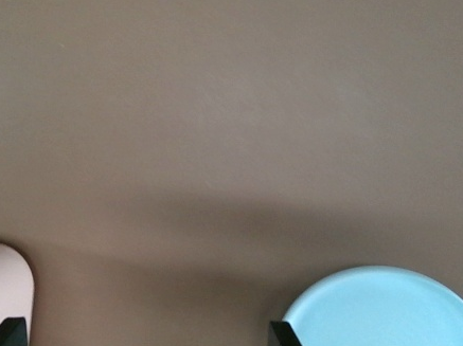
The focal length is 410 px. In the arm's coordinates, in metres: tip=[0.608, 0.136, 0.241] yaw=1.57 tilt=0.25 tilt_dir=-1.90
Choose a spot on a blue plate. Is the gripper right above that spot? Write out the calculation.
Blue plate: pixel (397, 338)
Going straight down, the gripper lands at: (223, 232)
Error right in the image ~ 0.159 m
Error up in the image ~ -0.093 m
Image right, in the arm's axes = (cos(yaw), sin(yaw)) = (cos(1.57), sin(1.57)) = (0.001, 1.000)
Image up, in the arm's axes = (-sin(yaw), cos(yaw)) = (-1.000, 0.001)
Move = error right * image right + error up * image up = 0.159 * (0.001, 1.000) + (-0.093) * (-1.000, 0.001) = (0.093, 0.159) m
New position = tip + move = (0.608, 0.136) + (0.093, 0.159) = (0.701, 0.295) m
Distance to move = sqrt(0.093**2 + 0.159**2) = 0.184 m
Lined up (within 0.02 m)? 0.184 >= 0.02, so no
